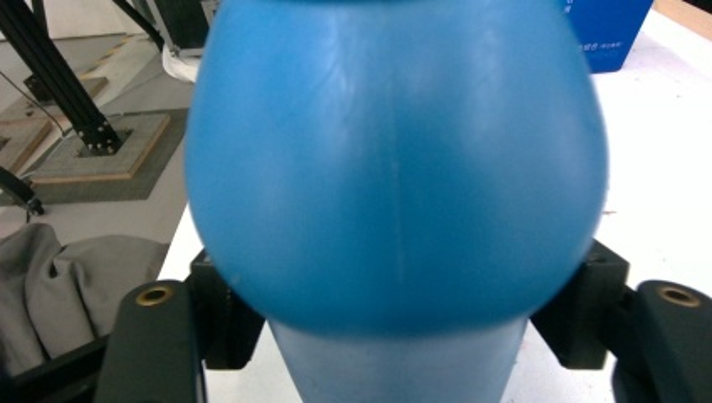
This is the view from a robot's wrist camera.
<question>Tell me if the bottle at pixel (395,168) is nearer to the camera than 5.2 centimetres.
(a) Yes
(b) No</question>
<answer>a</answer>
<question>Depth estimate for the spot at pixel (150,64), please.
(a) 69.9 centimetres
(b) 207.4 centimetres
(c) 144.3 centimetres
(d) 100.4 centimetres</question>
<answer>b</answer>
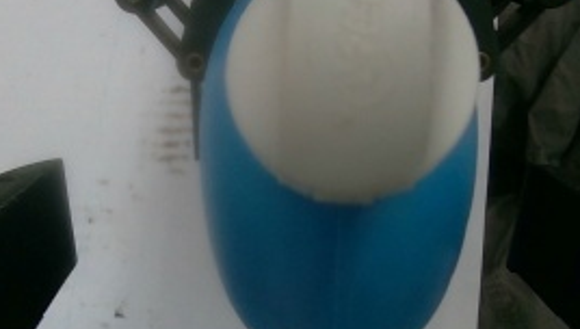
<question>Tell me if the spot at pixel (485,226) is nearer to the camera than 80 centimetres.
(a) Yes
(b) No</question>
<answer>a</answer>
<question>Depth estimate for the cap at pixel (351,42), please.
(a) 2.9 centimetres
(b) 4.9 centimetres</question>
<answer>b</answer>
